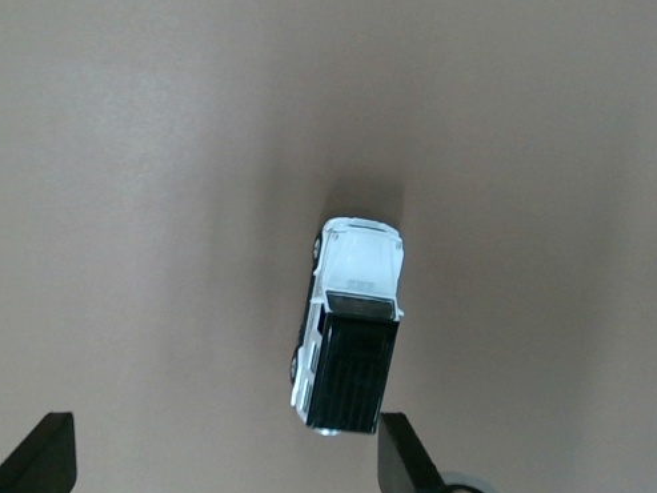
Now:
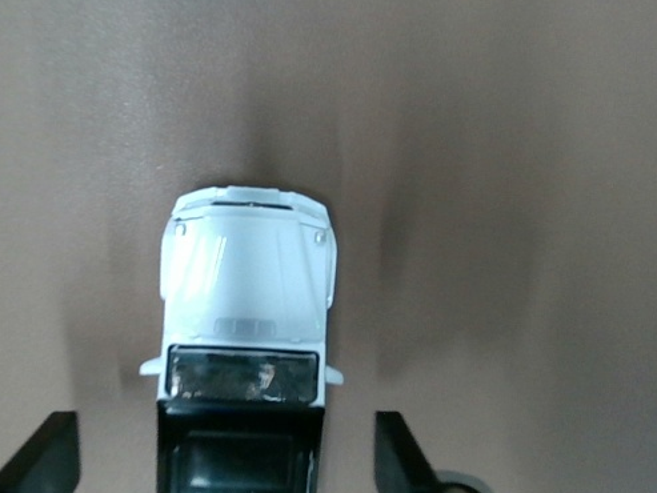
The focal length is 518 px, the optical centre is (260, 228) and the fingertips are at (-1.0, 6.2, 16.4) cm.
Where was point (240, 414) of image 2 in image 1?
[361, 320]
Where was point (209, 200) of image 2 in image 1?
[347, 223]
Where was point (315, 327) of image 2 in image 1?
[392, 288]
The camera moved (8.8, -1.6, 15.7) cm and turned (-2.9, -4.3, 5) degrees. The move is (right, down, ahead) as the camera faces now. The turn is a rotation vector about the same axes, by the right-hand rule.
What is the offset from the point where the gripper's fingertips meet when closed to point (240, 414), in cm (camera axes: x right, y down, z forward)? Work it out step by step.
In image 1: (361, 320)
Lens distortion: small
Without the rotation = (361, 320) rotated by (2.9, 4.3, -5) degrees = (408, 284)
Shift in x = 408 - 240 = 168 px
Pixels from centre = 408 - 260 = 148 px
Depth = (focal length * move right - pixels from centre * move ahead) / shift = (518 * 8.8 - 148 * 15.7) / 168 = (4558.4 - 2323.6) / 168 = 2234.8 / 168 = 13.3 cm
Right of the camera = (x - centre x) * depth / focal length = (240 - 260) * 13.3 / 518 = -0.5 cm
Down from the camera = (y - centre y) * depth / focal length = (414 - 228) * 13.3 / 518 = 4.8 cm
Offset = (right, down, depth) - fingertips = (-0.5, 4.8, 13.3) - (-1.0, 6.2, 16.4) = (0.5, -1.4, -3.1) cm
Is that point where the fingertips would close? maybe
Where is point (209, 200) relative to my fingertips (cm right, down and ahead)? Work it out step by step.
In image 1: (347, 223)
Lens distortion: small
Without the rotation = (347, 223) rotated by (2.9, 4.3, -5) degrees = (386, 187)
Shift in x = 386 - 209 = 177 px
Pixels from centre = 386 - 260 = 126 px
Depth = (focal length * move right - pixels from centre * move ahead) / shift = (518 * 8.8 - 126 * 15.7) / 177 = (4558.4 - 1978.2) / 177 = 2580.2 / 177 = 14.6 cm
Right of the camera = (x - centre x) * depth / focal length = (209 - 260) * 14.6 / 518 = -1.4 cm
Down from the camera = (y - centre y) * depth / focal length = (200 - 228) * 14.6 / 518 = -0.8 cm
Offset = (right, down, depth) - fingertips = (-1.4, -0.8, 14.6) - (-1.0, 6.2, 16.4) = (-0.4, -7.0, -1.8) cm
Is that point where the fingertips would close? no
